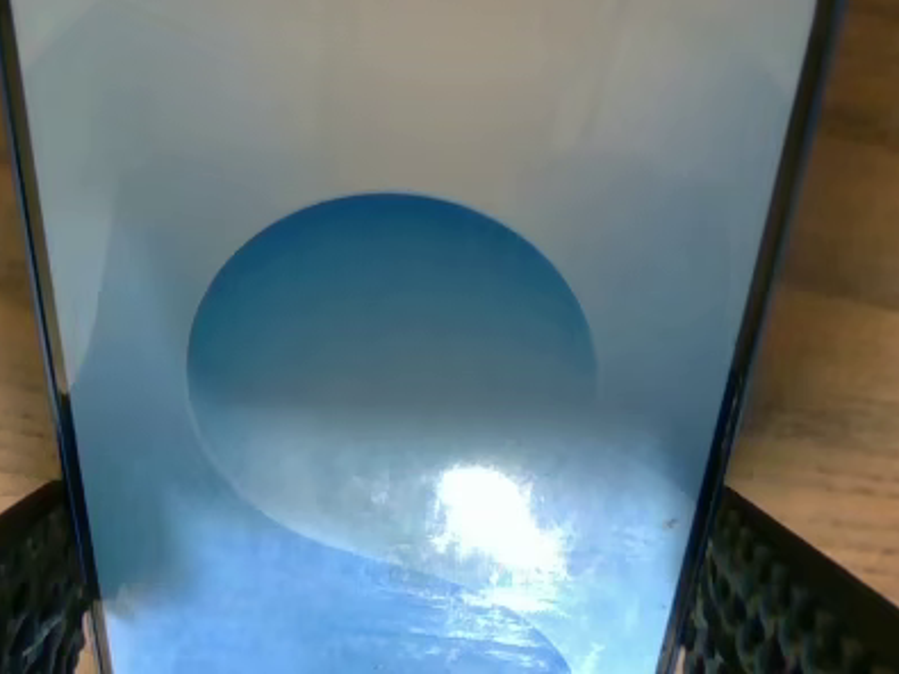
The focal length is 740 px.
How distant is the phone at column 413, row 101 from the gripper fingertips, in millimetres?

The phone at column 413, row 101 is located 56 mm from the end effector's fingertips.

